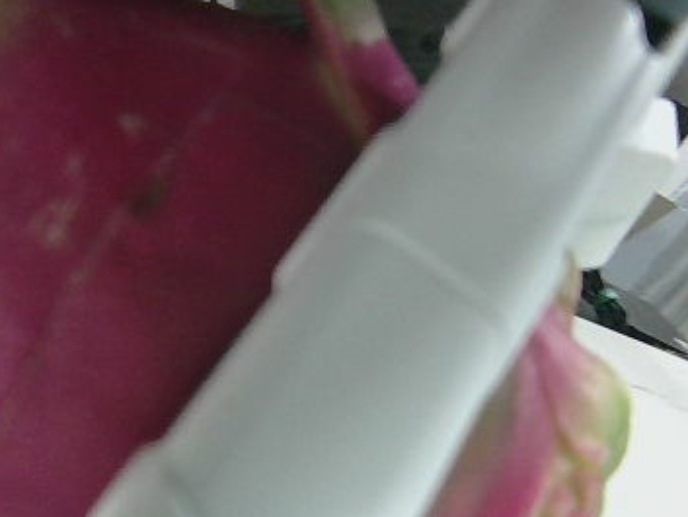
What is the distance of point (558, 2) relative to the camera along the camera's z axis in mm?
71

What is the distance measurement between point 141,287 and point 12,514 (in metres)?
0.023

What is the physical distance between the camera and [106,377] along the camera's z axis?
0.258 feet

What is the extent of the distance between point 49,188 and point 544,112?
44 mm

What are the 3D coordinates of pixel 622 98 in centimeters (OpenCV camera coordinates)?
(2.2, -1.3, 7.3)

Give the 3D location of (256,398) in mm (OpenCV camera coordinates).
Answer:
(-7, 10, 66)

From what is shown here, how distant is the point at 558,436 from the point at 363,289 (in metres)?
0.040

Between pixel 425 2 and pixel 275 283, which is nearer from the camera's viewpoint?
pixel 275 283

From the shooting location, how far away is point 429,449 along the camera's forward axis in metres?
0.068

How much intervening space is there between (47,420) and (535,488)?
0.050 m

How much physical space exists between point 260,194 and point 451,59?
2.2cm

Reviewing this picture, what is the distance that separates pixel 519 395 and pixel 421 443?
0.029 m

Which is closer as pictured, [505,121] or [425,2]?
[505,121]

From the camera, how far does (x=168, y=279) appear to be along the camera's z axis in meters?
0.081

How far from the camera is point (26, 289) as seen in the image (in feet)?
0.262

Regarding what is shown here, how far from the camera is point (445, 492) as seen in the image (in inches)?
3.52

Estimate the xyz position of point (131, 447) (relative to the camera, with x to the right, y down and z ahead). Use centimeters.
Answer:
(-1.9, 1.7, 7.8)

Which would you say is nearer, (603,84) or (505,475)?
(603,84)

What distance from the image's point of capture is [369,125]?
0.088 metres

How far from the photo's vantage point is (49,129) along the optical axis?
0.270ft

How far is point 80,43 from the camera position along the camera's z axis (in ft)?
0.279
